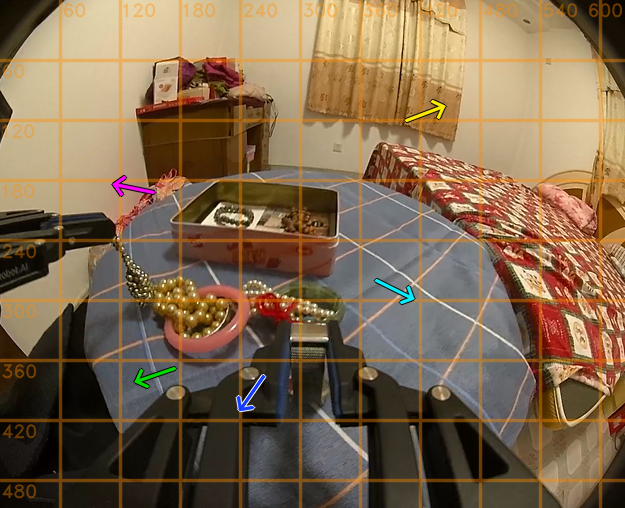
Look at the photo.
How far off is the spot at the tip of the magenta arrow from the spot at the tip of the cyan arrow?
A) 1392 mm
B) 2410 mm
A
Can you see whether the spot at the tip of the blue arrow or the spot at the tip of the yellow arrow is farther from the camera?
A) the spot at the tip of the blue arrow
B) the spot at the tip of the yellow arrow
B
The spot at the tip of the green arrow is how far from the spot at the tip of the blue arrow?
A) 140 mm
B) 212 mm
A
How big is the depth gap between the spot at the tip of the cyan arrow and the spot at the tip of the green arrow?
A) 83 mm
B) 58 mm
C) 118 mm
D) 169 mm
C
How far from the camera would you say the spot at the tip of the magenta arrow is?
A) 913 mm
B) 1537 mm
A
